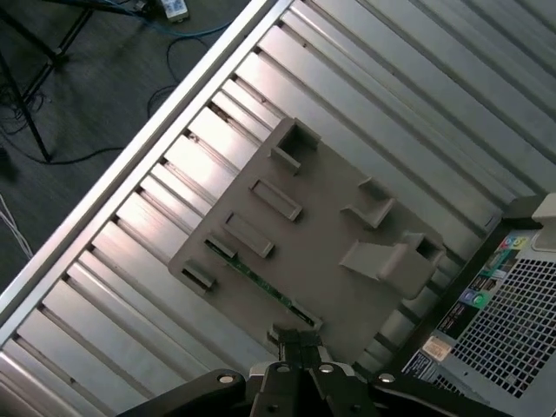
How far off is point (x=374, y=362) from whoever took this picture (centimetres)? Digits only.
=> 36.6
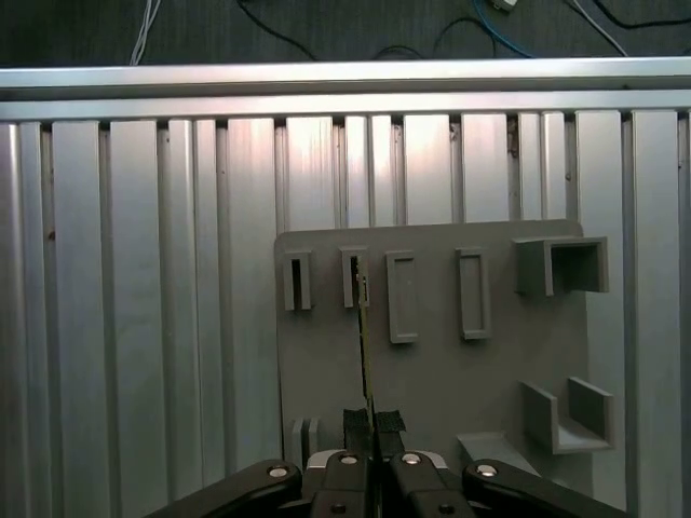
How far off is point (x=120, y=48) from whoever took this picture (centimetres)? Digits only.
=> 112.4
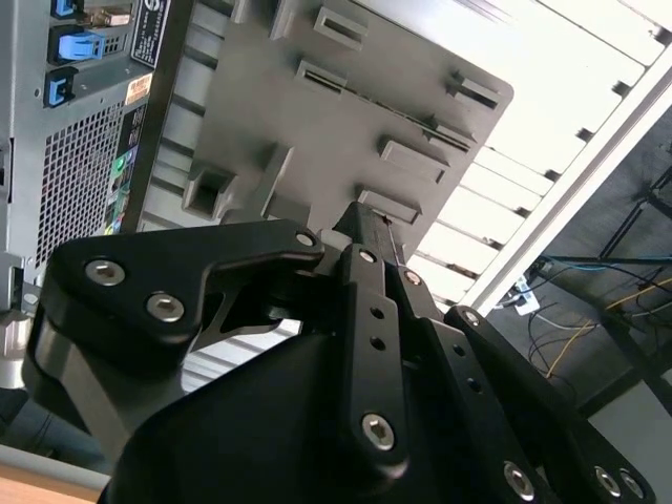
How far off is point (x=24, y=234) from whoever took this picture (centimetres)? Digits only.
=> 22.5
